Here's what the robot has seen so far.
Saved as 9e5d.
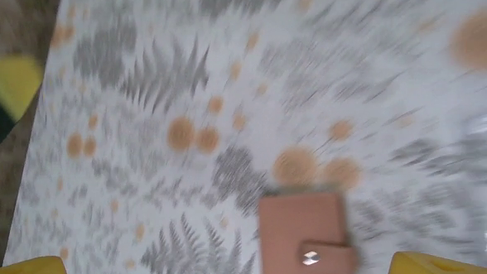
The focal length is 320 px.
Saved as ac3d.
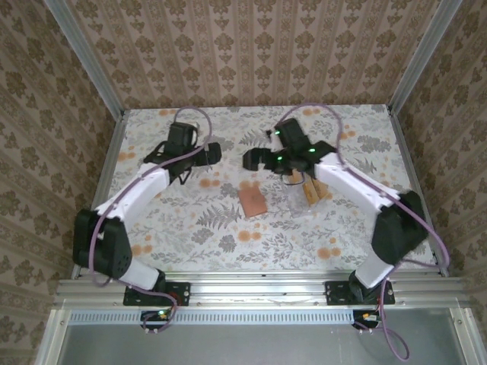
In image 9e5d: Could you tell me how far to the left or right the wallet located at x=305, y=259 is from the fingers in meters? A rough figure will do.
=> About 0.07 m to the right.
